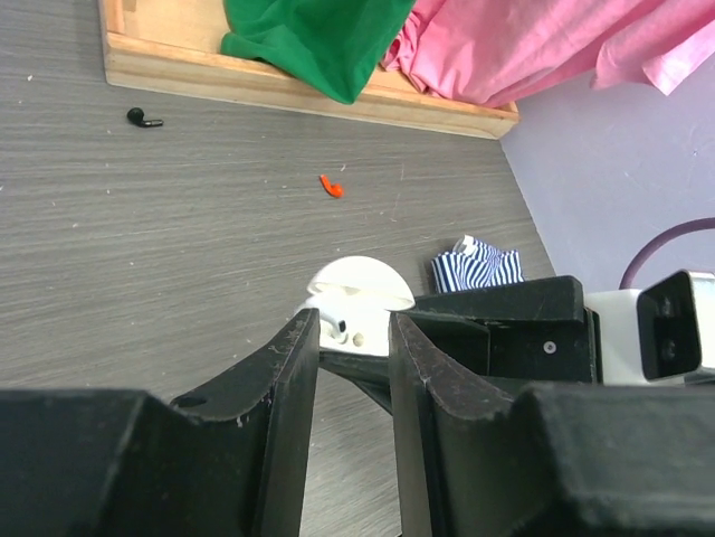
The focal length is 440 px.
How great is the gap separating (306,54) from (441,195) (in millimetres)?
252

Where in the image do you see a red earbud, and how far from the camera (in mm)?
(331, 186), 510 mm

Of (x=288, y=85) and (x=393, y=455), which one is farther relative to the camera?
(x=288, y=85)

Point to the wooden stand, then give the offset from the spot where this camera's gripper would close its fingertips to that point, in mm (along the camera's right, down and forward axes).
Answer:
(291,90), offset (-72, -218, 339)

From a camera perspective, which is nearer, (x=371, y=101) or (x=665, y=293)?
(x=665, y=293)

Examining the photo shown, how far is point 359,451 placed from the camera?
1.378 feet

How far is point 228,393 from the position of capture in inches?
3.06

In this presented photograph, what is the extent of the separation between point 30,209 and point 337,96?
0.995ft

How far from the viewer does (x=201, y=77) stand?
0.439 m

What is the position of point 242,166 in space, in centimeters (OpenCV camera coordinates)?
(-12.2, -11.0, 46.4)

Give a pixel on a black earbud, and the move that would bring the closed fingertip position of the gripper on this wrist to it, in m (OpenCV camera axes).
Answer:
[139,120], offset (-0.207, -0.160, 0.266)

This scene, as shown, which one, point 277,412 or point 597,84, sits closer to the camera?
point 277,412

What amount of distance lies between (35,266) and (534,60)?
59.2cm

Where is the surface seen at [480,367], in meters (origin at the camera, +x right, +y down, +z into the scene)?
(0.065, 0.051, 0.230)

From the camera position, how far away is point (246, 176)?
1.514 ft

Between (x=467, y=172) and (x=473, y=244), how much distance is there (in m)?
0.158

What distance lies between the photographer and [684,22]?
462 mm

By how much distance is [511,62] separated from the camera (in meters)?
0.573

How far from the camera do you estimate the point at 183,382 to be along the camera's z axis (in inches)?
14.33

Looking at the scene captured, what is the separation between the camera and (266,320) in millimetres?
419
